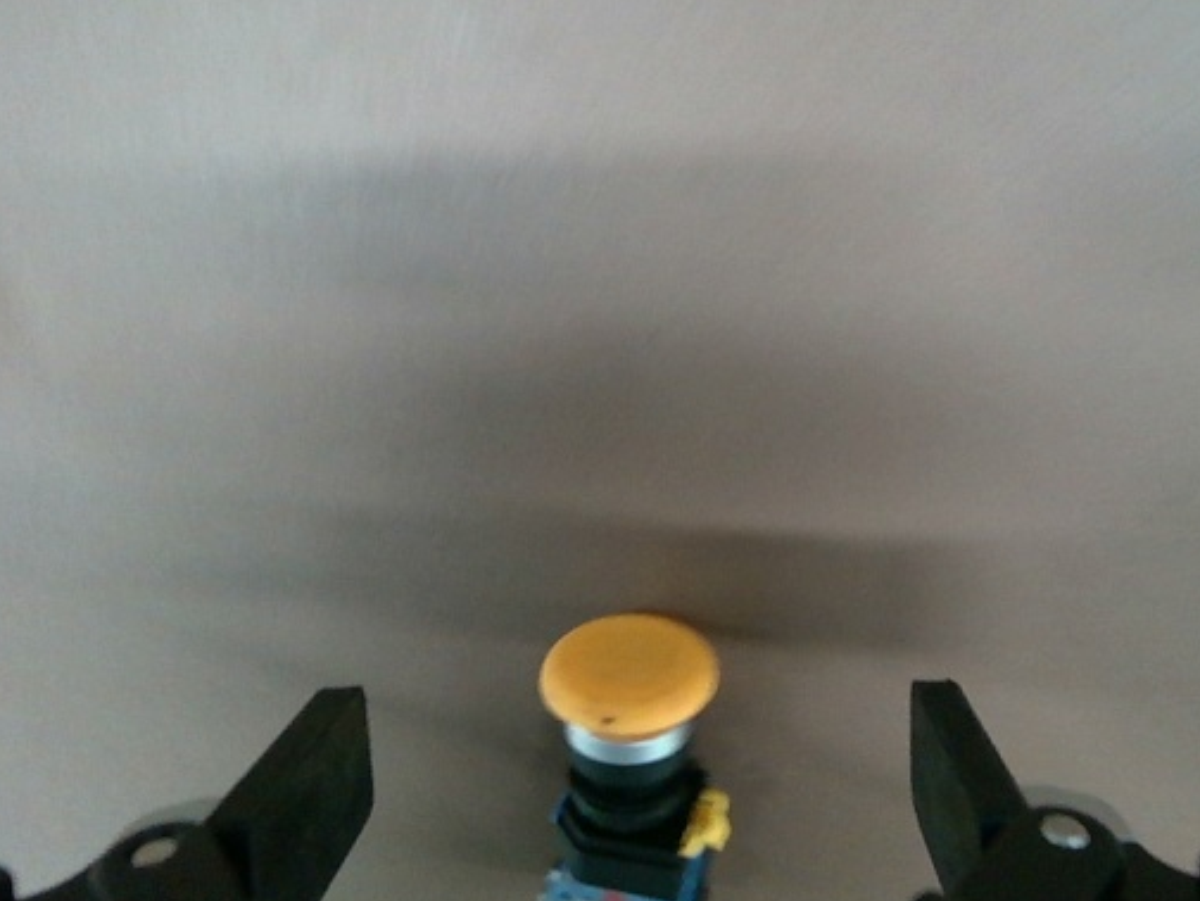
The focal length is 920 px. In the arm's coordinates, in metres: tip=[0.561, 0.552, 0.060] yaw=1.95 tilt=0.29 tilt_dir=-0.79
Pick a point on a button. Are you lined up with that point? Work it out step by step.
Button: pixel (628, 676)
Going straight down, the gripper lands at: (715, 565)
Offset right in the image ~ -0.015 m
Offset up in the image ~ -0.020 m
Image right, in the arm's axes = (cos(yaw), sin(yaw)) = (cos(1.95), sin(1.95)) = (-0.370, 0.929)
Image up, in the arm's axes = (-sin(yaw), cos(yaw)) = (-0.929, -0.370)
Move = offset right * image right + offset up * image up = -0.015 * (-0.370, 0.929) + (-0.020) * (-0.929, -0.370) = (0.024, -0.007) m
Target = tip + move = (0.561, 0.552) + (0.024, -0.007) = (0.585, 0.545) m
Distance to move = sqrt(0.024**2 + (-0.007)**2) = 0.025 m
Lined up (within 0.02 m)? 0.025 >= 0.02, so no
